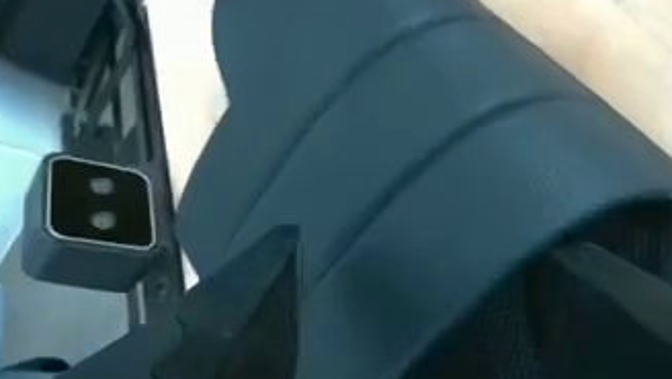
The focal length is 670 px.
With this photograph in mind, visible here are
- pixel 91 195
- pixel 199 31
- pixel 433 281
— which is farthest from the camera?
pixel 199 31

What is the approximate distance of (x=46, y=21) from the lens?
668mm

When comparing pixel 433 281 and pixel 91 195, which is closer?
pixel 433 281

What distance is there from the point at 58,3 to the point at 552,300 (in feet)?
2.206

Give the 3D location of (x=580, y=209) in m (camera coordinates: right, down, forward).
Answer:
(0.036, 0.003, 0.096)

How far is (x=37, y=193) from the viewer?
0.263 m

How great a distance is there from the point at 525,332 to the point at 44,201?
0.203 m

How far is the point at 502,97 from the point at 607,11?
0.059 meters

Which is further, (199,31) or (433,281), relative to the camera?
(199,31)

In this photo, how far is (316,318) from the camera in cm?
12.3

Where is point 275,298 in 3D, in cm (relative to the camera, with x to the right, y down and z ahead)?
(-0.7, 1.3, 8.5)

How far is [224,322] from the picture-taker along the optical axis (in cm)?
7.3

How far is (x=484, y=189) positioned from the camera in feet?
0.348

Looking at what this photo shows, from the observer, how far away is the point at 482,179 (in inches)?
4.21

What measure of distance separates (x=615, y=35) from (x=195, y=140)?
0.193 metres

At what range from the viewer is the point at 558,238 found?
96mm

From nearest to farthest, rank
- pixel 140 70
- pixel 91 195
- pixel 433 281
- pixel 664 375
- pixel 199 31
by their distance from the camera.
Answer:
pixel 664 375, pixel 433 281, pixel 91 195, pixel 199 31, pixel 140 70

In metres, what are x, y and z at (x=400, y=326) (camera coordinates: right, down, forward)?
(0.011, 0.022, 0.109)

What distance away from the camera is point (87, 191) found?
0.887ft

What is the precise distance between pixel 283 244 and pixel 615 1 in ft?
0.345

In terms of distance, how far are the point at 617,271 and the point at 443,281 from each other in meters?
0.028

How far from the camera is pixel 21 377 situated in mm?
849
